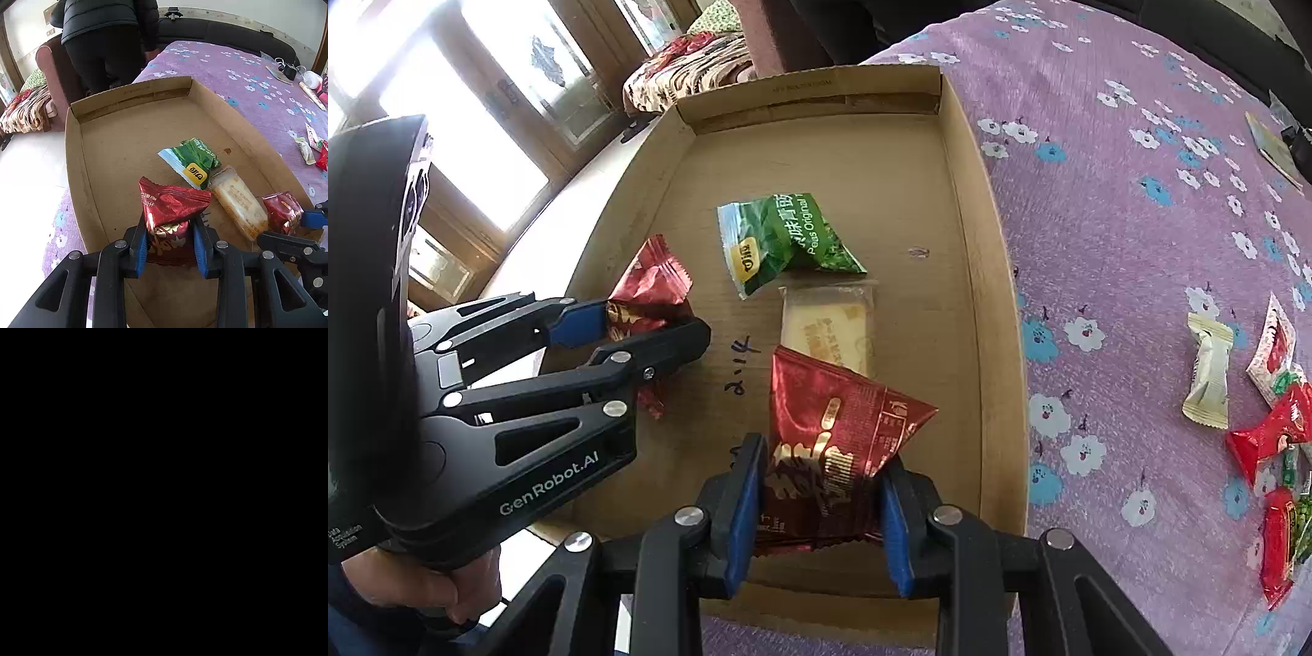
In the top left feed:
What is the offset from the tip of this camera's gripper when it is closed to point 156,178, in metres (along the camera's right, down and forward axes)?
(-0.012, -0.028, 0.032)

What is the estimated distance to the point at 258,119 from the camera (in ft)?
0.77

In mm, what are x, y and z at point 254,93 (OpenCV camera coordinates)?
(205, -167, 287)

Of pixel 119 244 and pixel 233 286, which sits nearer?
pixel 233 286

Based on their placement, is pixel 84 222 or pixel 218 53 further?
pixel 218 53

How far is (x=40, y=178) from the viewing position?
1.05 m

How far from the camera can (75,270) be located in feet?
0.17

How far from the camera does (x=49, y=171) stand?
1.08m

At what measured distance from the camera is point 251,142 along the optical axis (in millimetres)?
178

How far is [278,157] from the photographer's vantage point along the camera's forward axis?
0.15m

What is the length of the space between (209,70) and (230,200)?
0.34 metres

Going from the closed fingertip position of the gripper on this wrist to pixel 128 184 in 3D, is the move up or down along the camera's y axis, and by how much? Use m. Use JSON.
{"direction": "up", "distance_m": 0.022}

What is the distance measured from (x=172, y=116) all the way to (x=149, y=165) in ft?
0.31

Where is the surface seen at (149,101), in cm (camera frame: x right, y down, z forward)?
(-2.3, -10.2, 23.8)

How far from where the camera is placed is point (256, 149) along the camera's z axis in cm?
17.3

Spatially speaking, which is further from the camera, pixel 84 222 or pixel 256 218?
pixel 256 218

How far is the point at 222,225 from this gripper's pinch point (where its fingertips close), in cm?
5.3

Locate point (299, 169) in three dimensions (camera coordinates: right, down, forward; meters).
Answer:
(0.215, 0.004, 0.177)

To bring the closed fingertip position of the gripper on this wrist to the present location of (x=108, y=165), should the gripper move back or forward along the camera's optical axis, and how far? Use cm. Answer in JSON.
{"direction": "forward", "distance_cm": 3.8}

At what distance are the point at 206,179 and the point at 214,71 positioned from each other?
34.0 centimetres

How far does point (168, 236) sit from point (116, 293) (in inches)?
2.01

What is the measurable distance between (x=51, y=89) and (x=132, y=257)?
1.36 m

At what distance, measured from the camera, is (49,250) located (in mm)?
119

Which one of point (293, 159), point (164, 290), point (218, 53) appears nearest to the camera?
point (164, 290)

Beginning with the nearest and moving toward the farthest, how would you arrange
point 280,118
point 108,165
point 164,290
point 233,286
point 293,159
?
point 233,286
point 164,290
point 108,165
point 293,159
point 280,118

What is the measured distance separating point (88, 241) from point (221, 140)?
0.19 meters

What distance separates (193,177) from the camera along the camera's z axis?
13.1 cm
